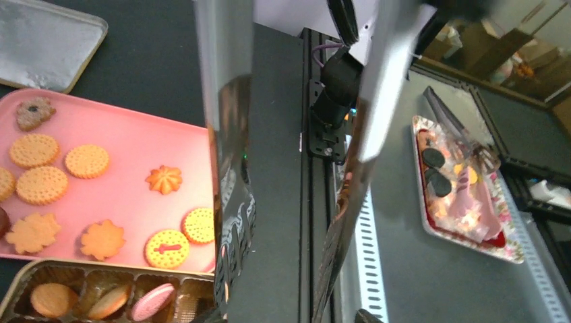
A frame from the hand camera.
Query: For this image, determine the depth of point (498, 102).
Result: roughly 112.6 inches
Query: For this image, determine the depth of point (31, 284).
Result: roughly 10.2 inches
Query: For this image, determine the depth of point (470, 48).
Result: roughly 112.0 inches
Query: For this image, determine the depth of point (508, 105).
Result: roughly 113.6 inches
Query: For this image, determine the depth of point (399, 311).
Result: roughly 15.9 inches
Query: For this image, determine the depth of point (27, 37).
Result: roughly 17.6 inches
